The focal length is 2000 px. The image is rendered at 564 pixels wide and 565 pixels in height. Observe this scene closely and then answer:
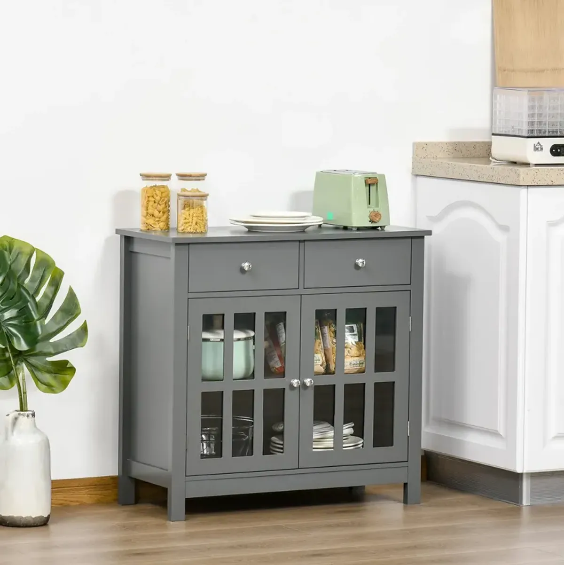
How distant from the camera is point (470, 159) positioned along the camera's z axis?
21.2ft

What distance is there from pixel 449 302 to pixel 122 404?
1.12 meters

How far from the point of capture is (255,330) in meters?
5.54

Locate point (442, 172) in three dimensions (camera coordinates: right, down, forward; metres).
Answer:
(0.50, -0.34, 6.25)

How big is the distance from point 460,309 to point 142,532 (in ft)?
4.50

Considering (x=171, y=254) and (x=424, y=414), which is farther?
(x=424, y=414)

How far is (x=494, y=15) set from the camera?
6518 millimetres

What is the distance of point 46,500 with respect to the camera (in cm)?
541

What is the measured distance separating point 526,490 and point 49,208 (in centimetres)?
163

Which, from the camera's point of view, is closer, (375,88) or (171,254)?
(171,254)

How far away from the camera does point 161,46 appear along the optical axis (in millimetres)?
5857

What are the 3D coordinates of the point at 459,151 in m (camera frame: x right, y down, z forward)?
(0.58, -0.43, 6.51)

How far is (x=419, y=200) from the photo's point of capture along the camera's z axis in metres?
6.43

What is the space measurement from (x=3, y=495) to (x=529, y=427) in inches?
61.1

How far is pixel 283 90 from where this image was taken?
241 inches

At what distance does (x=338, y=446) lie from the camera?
573 centimetres

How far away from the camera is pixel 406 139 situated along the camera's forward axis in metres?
6.44

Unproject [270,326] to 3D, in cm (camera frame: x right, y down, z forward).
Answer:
(-3, 12, 559)

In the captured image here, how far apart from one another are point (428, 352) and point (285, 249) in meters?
1.01

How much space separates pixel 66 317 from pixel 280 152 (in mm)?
1009

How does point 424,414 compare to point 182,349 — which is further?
point 424,414
